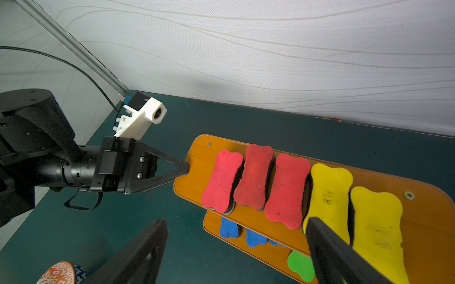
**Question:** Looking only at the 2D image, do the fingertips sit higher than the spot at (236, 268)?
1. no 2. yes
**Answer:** 2

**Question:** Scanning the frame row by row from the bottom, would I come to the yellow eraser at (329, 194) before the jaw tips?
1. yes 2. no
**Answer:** 2

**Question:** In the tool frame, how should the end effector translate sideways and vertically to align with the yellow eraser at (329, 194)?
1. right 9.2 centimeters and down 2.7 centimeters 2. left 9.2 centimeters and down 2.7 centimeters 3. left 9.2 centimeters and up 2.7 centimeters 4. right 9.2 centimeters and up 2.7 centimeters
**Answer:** 1

